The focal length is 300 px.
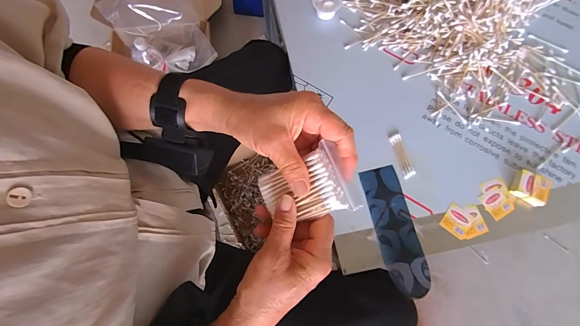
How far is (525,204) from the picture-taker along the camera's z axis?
481 millimetres

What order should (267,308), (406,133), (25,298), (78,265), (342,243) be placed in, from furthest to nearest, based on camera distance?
(406,133) > (342,243) > (267,308) > (78,265) > (25,298)

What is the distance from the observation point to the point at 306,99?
25.7 cm

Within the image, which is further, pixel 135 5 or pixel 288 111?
pixel 135 5

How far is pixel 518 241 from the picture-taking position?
2.844 feet

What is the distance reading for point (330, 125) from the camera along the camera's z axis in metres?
0.26

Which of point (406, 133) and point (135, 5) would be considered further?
point (135, 5)

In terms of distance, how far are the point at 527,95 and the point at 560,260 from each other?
627 millimetres

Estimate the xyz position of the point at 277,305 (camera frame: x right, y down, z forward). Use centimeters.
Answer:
(-1.0, 11.8, 25.4)

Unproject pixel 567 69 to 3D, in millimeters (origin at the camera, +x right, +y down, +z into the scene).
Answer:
(503, -170, 543)

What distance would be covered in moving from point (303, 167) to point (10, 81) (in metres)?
0.21

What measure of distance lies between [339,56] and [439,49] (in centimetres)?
17.9

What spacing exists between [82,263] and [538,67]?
2.362 ft

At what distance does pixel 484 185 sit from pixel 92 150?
0.53 m

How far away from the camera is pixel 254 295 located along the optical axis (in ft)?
0.82

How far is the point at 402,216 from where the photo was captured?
0.47 meters

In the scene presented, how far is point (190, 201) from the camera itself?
0.38 meters

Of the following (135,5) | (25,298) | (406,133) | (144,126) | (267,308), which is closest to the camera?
(25,298)

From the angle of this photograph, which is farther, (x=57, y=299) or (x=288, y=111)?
(x=288, y=111)

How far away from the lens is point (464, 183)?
1.592 feet

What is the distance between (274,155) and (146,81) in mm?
147

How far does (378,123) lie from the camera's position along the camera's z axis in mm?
515

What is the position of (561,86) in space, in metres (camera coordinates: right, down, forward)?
(0.481, -0.134, 0.531)
